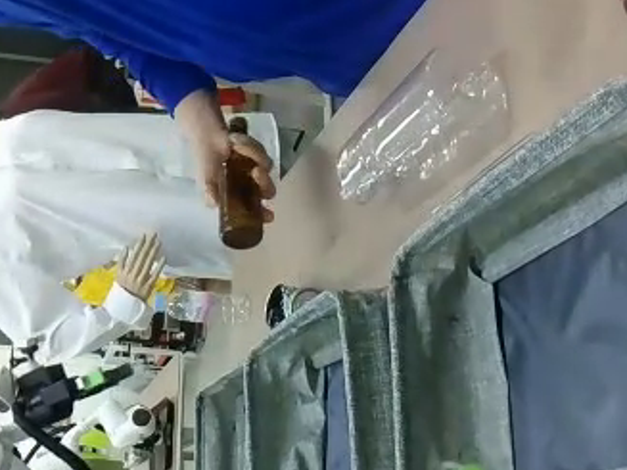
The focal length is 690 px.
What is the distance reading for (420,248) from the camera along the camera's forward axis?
1.739 ft

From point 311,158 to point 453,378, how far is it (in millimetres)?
539

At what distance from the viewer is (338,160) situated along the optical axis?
870 mm

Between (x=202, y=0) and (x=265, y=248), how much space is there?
527mm

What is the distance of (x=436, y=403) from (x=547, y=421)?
99 mm

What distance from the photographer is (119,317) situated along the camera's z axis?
131.5 cm

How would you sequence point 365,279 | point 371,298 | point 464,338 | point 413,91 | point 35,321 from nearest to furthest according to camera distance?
point 464,338 → point 371,298 → point 413,91 → point 365,279 → point 35,321

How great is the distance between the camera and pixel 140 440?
2.506 meters

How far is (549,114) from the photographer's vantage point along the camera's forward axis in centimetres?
51.5

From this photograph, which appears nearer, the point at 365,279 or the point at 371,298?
the point at 371,298

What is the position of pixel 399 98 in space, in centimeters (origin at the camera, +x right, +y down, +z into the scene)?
(9.5, -14.8, 74.4)

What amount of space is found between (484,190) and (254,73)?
0.486m

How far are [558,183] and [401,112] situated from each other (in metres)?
0.330

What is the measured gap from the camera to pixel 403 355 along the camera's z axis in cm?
52.6

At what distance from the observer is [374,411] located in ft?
1.858

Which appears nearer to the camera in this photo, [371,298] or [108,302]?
[371,298]

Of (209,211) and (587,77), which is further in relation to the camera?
(209,211)

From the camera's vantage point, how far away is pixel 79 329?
1.295 m

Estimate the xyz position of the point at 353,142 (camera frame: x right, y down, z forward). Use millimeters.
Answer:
(50, -112, 841)

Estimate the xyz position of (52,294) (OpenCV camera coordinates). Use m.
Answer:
(-0.511, 0.112, 1.293)

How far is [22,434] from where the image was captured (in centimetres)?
98.9

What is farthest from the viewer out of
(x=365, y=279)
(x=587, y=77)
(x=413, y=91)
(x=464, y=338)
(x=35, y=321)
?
(x=35, y=321)

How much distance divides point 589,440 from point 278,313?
570 millimetres
